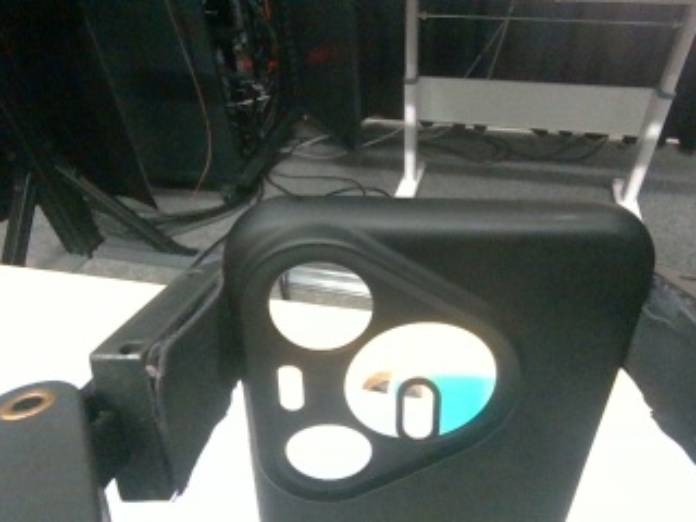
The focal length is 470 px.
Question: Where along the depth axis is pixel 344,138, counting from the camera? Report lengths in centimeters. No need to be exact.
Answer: 172 centimeters.

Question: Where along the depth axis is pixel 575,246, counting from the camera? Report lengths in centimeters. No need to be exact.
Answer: 8 centimeters.

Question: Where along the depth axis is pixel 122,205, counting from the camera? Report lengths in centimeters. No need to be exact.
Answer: 145 centimeters.

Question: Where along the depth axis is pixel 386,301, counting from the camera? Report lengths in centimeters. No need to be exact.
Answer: 8 centimeters.

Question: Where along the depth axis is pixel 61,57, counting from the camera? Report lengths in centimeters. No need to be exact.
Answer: 122 centimeters.

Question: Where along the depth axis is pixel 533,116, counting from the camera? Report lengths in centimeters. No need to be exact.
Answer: 147 centimeters.

